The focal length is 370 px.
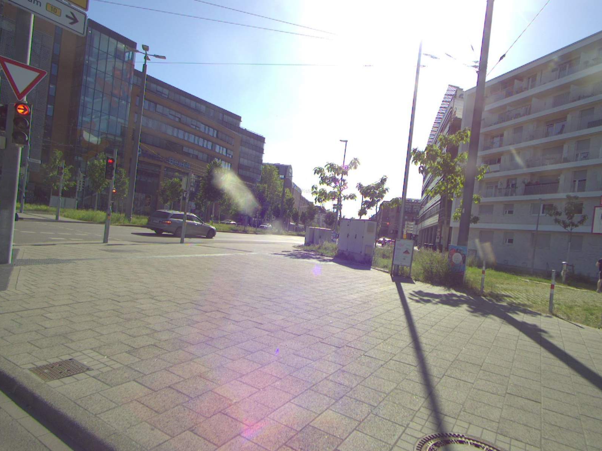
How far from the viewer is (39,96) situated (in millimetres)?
8048

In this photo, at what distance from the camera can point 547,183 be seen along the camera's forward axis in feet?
117

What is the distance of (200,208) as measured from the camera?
77215mm

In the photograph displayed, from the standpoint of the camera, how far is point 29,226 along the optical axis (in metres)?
17.8

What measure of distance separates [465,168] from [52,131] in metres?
67.7

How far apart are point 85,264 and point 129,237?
1097cm

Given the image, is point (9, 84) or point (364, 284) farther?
point (364, 284)

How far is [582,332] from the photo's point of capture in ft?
21.2

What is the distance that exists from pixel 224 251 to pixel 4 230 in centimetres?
828

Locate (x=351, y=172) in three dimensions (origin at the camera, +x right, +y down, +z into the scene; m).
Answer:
(3.39, -3.36, 24.52)

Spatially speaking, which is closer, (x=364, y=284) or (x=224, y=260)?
(x=364, y=284)

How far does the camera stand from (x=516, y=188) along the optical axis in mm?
38717

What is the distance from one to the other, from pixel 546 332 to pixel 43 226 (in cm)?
2110

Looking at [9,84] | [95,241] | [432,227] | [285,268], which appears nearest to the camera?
[9,84]

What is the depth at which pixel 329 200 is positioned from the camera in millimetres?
22912

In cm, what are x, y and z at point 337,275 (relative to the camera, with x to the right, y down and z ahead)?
(111, 147, 1122)

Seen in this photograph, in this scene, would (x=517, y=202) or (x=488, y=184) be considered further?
(x=488, y=184)

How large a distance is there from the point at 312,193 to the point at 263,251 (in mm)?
7891

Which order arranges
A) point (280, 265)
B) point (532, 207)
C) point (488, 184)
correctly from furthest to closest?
point (488, 184) > point (532, 207) > point (280, 265)

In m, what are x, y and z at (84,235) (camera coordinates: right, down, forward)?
(-9.70, 0.44, 17.20)

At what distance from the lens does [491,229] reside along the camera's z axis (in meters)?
42.5

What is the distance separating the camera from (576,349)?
5286 mm

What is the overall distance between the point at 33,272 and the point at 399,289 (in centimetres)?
798
